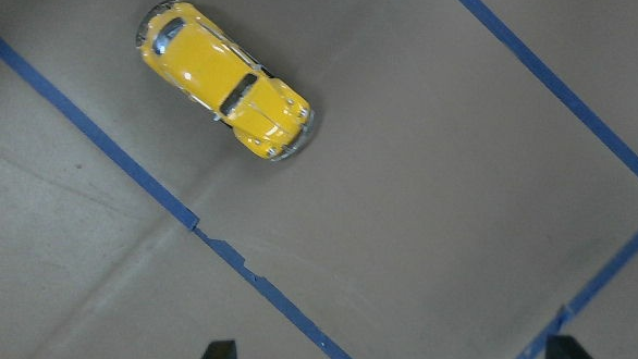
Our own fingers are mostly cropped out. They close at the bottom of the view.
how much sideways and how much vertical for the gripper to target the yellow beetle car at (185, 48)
You'd go 0.112 meters to the left and 0.113 meters up.
